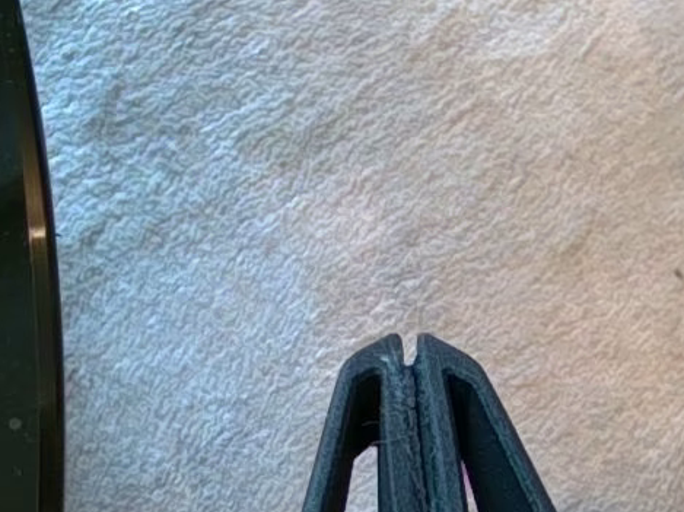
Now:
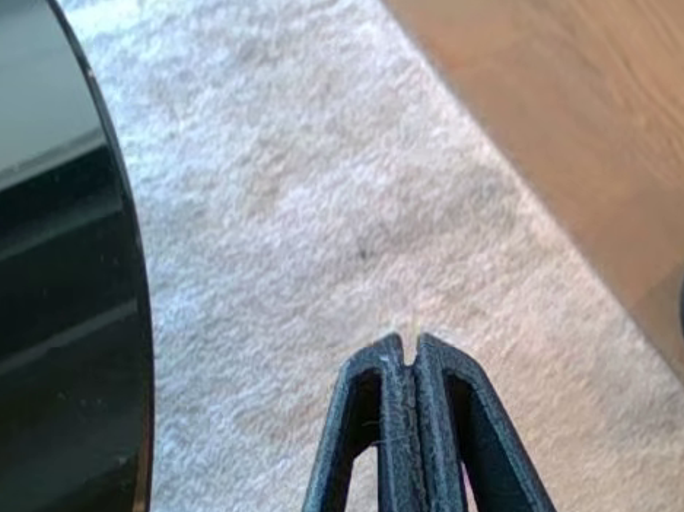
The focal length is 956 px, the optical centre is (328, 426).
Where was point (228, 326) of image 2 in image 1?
[224, 12]
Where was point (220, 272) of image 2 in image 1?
out of view
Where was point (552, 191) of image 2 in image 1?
out of view
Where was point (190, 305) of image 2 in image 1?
out of view
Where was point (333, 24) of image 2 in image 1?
out of view
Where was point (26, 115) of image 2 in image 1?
out of view
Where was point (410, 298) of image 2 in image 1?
out of view
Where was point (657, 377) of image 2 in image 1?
out of view
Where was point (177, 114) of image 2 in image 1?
out of view
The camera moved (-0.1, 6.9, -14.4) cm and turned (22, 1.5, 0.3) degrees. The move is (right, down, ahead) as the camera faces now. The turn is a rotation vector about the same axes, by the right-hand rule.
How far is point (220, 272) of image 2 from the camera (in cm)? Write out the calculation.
Match in image 1: out of view, so can't triangulate
Depth by eye ≈ 87.0 cm
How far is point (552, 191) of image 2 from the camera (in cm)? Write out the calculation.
Match in image 1: out of view, so can't triangulate
Depth by eye ≈ 92.8 cm
